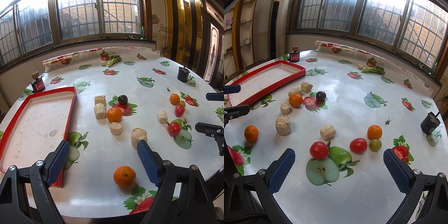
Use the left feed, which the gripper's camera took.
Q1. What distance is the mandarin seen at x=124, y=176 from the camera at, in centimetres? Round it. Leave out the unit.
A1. 13

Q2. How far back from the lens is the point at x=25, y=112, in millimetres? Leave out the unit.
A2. 282

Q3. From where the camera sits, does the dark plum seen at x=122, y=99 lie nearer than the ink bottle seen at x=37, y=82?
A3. Yes

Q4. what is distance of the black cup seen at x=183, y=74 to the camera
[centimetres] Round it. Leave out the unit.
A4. 40

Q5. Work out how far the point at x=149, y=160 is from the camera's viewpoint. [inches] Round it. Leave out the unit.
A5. 3

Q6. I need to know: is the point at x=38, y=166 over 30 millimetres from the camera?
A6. Yes

